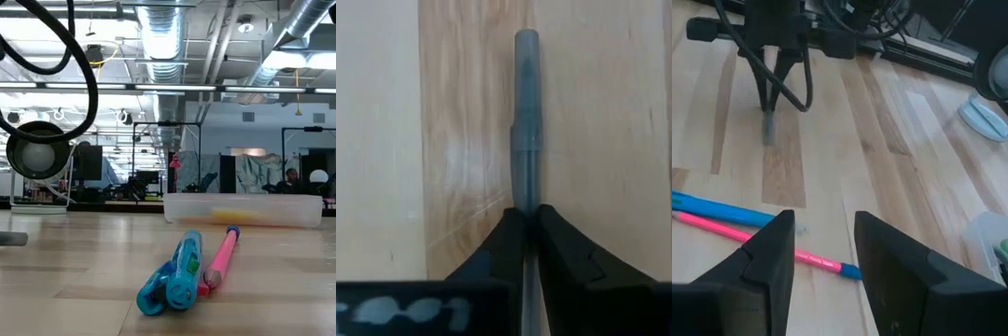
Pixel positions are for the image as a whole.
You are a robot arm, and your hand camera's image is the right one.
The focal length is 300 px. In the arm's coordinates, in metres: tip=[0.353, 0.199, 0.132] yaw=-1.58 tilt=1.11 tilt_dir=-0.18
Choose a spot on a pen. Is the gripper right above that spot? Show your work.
Pen: at (769, 129)
Where the gripper would land: (742, 328)
Offset right in the picture ≈ 0.006 m
Offset up in the picture ≈ 0.222 m
Picture right, in the arm's axes = (cos(yaw), sin(yaw)) = (cos(-1.58), sin(-1.58)) = (-0.009, -1.000)
Picture up, in the arm's axes = (-sin(yaw), cos(yaw)) = (1.000, -0.009)
Move = offset right × picture right + offset up × picture up = 0.006 × (-0.009, -1.000) + 0.222 × (1.000, -0.009) = (0.222, -0.008) m
New position = tip + move = (0.353, 0.199) + (0.222, -0.008) = (0.575, 0.191) m
Distance to move = √(0.222² + (-0.008)²) = 0.222 m
Lined up (within 0.02 m)? 0.222 ≥ 0.02, so no
